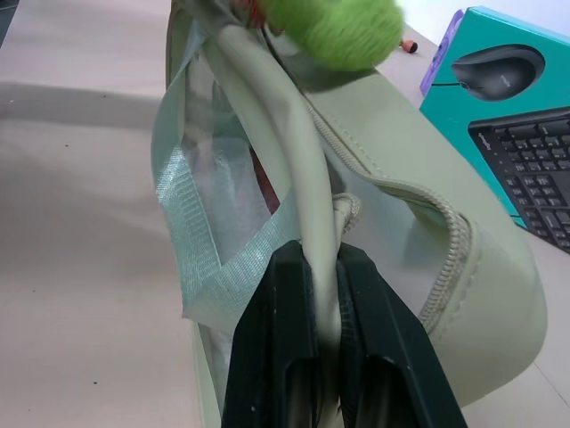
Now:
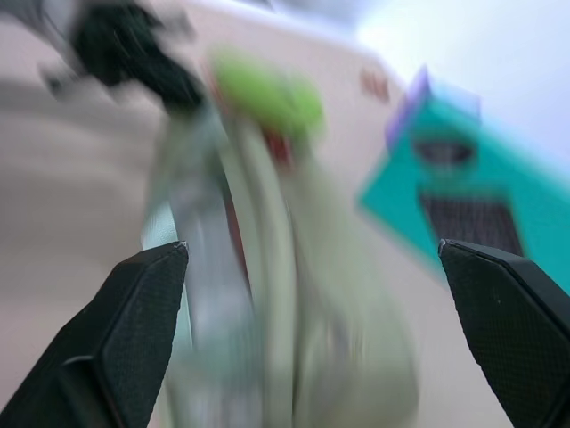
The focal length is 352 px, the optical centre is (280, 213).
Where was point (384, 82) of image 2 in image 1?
[410, 35]
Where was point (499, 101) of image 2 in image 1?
[551, 21]
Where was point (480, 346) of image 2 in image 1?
on the gripper
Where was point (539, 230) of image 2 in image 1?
out of view
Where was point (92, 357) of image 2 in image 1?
on the gripper
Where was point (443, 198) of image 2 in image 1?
[507, 122]
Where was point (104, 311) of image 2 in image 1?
on the gripper
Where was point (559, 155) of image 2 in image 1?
out of view
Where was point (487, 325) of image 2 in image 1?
on the gripper
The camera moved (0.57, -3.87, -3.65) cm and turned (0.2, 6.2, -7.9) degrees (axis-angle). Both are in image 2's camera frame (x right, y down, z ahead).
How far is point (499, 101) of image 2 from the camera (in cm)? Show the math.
Match in image 1: (551, 21)
Lens distortion: small
Corrected for the turn = (551, 21) rotated by (-0.2, -6.2, 7.9) degrees = (516, 70)
Parallax in y = 70 - 101 = -31 px
Pixels from centre = 70 - 213 = -143 px
Depth = (focal length * move down - pixels from centre * move ahead) / parallax = (352 * (-3.87) - (-143) * (-3.65)) / (-31) = (-1362.24 - 521.95) / (-31) = -1884.19 / (-31) = 60.8 cm
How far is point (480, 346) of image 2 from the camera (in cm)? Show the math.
Match in image 1: it moves with the camera, so can't triangulate
Depth ~ 8.3 cm
